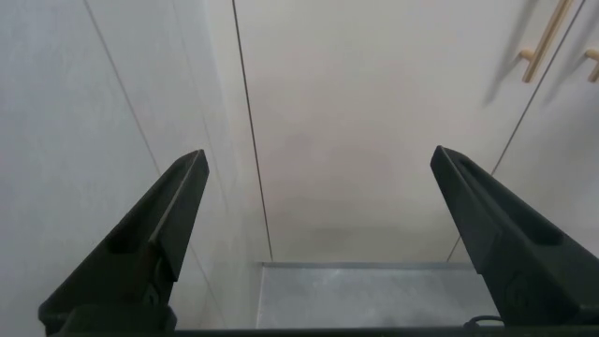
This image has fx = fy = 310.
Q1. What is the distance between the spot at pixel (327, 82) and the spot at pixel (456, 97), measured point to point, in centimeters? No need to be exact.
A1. 20 cm

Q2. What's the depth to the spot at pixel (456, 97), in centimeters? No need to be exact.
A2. 47 cm

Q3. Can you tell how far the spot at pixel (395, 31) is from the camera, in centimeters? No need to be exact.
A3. 41 cm

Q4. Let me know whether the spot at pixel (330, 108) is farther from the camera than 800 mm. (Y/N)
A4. N

